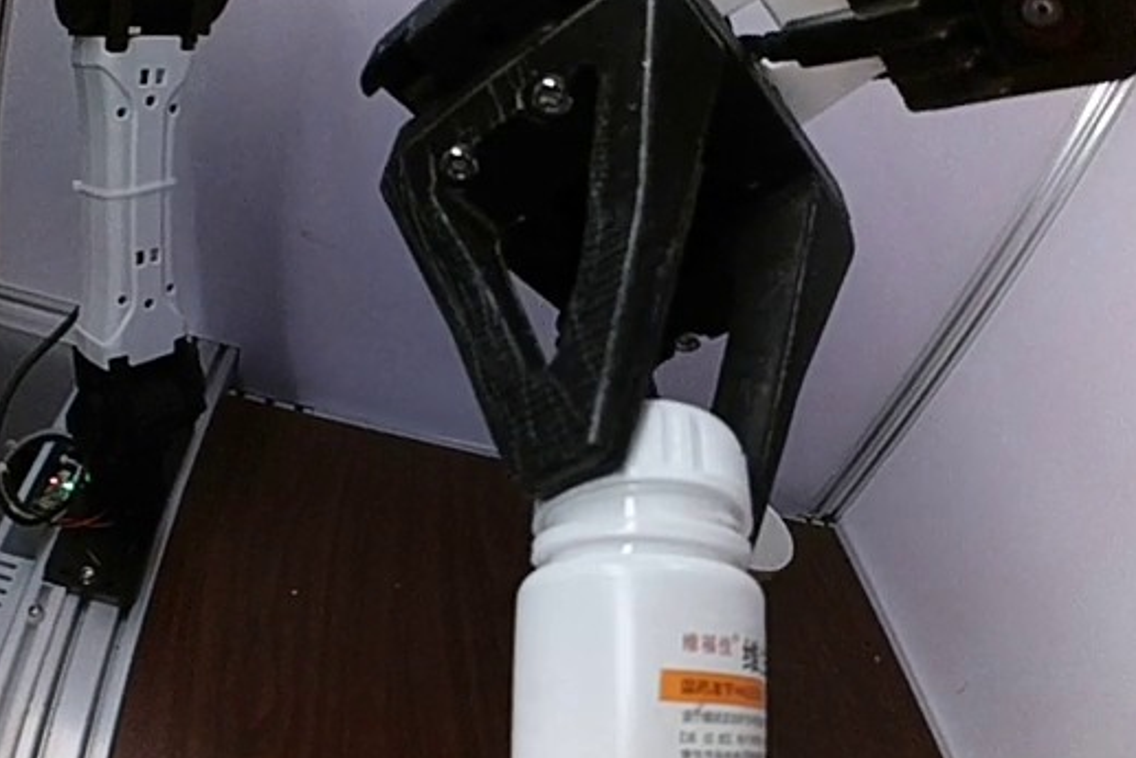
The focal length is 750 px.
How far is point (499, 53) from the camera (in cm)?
12.6
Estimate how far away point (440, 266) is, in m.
0.117
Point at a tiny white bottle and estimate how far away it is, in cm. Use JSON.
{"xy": [640, 743], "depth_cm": 7.3}
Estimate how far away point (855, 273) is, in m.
0.746
